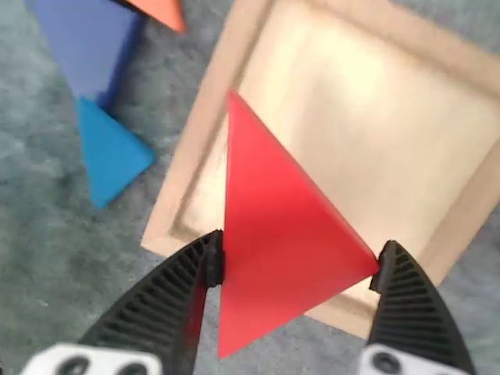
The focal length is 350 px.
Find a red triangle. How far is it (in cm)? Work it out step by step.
Pixel: (294, 253)
Opposite edges: (225, 224), (353, 230)
Span in pixels = √((353 − 225)² + (230 − 224)²) = 128 px
Actual span ≈ 4.1 cm
Depth = focal length × actual span ÷ span in pixels = 350 × 4.1 ÷ 128 = 11.2 cm
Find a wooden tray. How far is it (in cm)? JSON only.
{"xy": [383, 103], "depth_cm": 14.0}
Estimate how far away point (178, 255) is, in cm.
11.1
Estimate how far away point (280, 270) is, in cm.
11.9
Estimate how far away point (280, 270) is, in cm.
11.9
